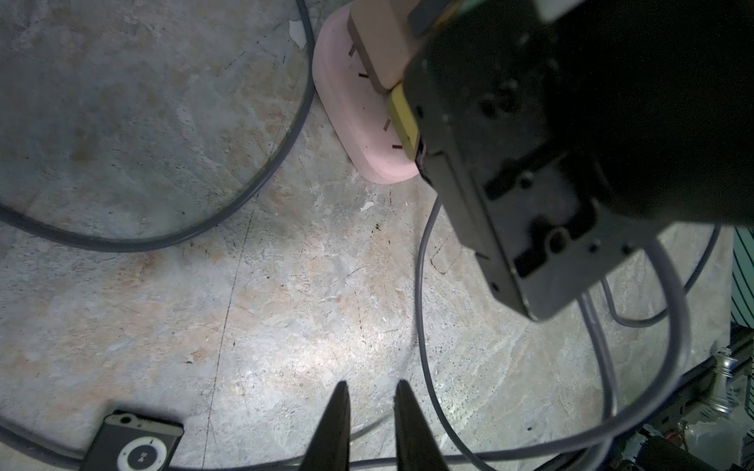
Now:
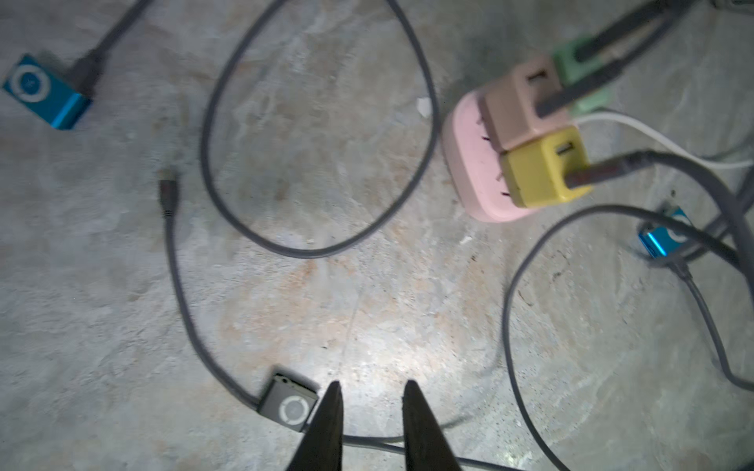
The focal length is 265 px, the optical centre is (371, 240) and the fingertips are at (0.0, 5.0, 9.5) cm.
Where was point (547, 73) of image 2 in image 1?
out of view
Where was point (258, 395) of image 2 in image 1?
[85, 447]
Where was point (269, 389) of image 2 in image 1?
[96, 437]
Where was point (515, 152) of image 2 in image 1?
[396, 86]
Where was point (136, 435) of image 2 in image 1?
out of view
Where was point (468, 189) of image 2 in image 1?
[351, 142]
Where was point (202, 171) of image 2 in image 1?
out of view
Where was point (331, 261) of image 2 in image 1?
[184, 246]
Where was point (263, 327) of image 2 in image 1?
[82, 351]
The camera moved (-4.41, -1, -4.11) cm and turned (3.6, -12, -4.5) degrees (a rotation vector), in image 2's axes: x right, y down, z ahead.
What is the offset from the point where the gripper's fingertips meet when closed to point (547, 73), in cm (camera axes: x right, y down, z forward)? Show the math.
Match in image 1: out of view, so can't triangulate
Depth by eye ≈ 15.2 cm
Right of the camera ≈ 10.1 cm
Down from the camera ≈ -9.0 cm
Offset = (right, down, depth) - fingertips = (10.1, -9.0, 15.2) - (0.0, 5.0, 9.5) = (10.1, -14.0, 5.7) cm
Would closing now pinch that exact spot? no
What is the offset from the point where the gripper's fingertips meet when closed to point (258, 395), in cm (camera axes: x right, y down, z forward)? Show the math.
Match in image 1: (85, 447)
Lens distortion: small
Corrected for the turn = (85, 447) rotated by (-3.6, 12, 4.5) degrees = (162, 416)
Parallax in x = 162 - 258 = -96 px
Pixels from centre = 162 - 371 = -209 px
Depth = (focal length × move right - pixels from centre × move ahead) / parallax = (265 × (-4.41) - (-209) × (-4.11)) / (-96) = (-1168.65 - 858.99) / (-96) = -2027.64 / (-96) = 21.1 cm
Right of the camera ≈ -9.0 cm
Down from the camera ≈ 11.6 cm
Offset = (right, down, depth) - fingertips = (-9.0, 11.6, 21.1) - (0.0, 5.0, 9.5) = (-9.0, 6.6, 11.6) cm
Would closing now pinch that exact spot? no
